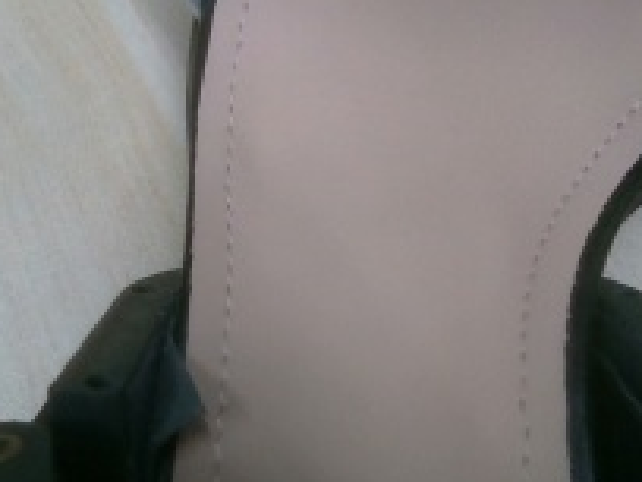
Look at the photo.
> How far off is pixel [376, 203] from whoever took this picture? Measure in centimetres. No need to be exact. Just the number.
9
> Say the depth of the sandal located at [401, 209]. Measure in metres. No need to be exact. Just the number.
0.09
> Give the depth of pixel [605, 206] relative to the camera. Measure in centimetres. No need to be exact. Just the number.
8
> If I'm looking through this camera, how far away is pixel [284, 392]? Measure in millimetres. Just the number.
83
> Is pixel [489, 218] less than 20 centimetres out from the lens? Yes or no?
Yes.
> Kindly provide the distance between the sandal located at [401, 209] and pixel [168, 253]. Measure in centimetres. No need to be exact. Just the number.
4
